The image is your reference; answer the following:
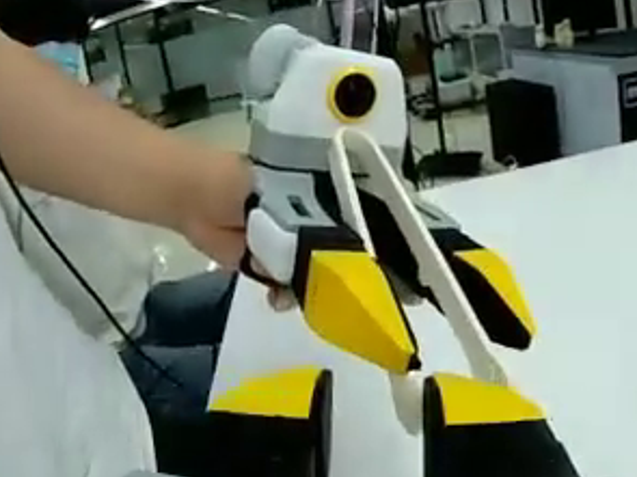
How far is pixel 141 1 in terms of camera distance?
16.252 feet

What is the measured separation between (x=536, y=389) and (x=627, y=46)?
8.097ft

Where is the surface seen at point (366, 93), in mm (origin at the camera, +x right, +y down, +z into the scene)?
(23, -71, 214)

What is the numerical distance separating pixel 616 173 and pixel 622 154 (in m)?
0.097

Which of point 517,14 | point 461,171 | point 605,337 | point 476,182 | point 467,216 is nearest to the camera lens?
point 605,337

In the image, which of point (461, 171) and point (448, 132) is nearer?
point (461, 171)

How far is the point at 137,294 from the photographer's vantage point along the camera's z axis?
38.83 inches

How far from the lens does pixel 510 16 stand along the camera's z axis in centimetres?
465.2

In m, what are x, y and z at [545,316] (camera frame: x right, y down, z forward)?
(0.209, 0.080, 0.388)

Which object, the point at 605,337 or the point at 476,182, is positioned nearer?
the point at 605,337

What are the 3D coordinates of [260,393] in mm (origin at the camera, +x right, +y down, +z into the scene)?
(-13, 35, 98)

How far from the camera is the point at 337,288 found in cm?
14.2

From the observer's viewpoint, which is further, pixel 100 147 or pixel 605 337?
pixel 605 337

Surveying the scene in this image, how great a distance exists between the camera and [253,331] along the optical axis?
486 mm

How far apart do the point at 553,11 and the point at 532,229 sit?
2554 millimetres

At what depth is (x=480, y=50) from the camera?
13.872ft

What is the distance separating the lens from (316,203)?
0.198 meters

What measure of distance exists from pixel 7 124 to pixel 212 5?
217.03 inches

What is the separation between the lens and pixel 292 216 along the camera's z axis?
0.587 feet

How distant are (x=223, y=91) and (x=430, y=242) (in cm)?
550.5

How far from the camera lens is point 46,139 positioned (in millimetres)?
276

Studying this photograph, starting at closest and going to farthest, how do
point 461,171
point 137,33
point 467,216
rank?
point 467,216 → point 461,171 → point 137,33

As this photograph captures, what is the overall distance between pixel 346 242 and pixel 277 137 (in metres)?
0.078
